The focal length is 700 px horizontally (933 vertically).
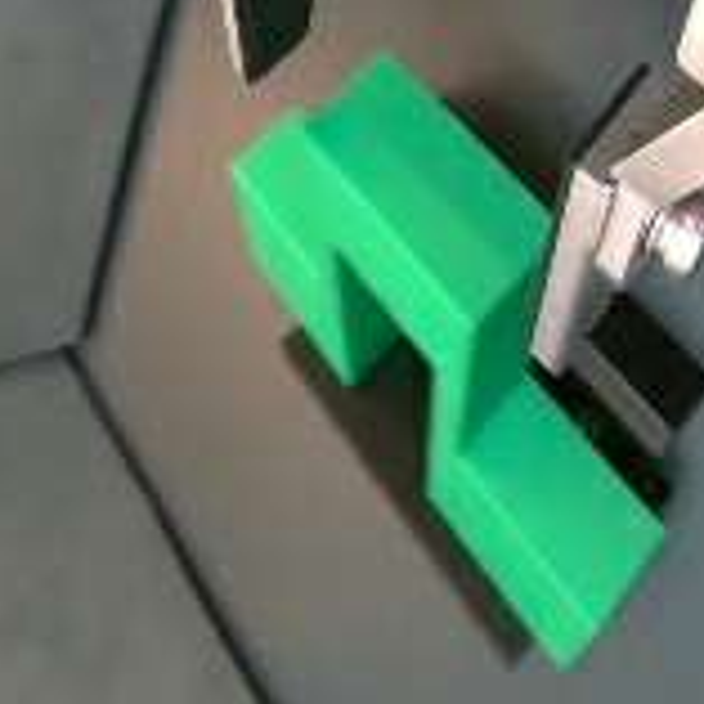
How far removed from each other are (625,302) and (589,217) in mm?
120

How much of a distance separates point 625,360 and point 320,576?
18.2 centimetres

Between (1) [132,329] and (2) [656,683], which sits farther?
(1) [132,329]

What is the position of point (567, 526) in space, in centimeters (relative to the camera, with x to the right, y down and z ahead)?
(5.8, 3.5, 19.0)

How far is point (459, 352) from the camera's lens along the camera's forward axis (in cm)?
16.1

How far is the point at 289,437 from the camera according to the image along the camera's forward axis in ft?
1.071

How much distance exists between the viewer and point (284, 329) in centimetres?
31.9

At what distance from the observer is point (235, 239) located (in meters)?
0.332

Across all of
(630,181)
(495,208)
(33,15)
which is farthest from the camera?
(33,15)

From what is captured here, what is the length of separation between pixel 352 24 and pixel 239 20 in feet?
0.435

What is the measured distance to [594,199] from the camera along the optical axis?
0.102m

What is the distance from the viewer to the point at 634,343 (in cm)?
19.6

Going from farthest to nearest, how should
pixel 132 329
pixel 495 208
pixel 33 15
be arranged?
pixel 132 329
pixel 33 15
pixel 495 208

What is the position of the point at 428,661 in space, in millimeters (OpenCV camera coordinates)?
(32, 96, 292)

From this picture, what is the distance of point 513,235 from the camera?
0.159m

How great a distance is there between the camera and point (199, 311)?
0.355 meters

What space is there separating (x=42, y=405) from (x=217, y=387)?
0.137m

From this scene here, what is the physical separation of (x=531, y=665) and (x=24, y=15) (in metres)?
0.316

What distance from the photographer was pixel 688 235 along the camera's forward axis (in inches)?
4.05

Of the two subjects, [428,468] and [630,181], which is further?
[428,468]

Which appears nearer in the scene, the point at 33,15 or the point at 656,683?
the point at 656,683

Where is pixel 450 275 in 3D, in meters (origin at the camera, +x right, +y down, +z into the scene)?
(0.022, -0.013, 0.156)

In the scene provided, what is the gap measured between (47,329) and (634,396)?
344 mm
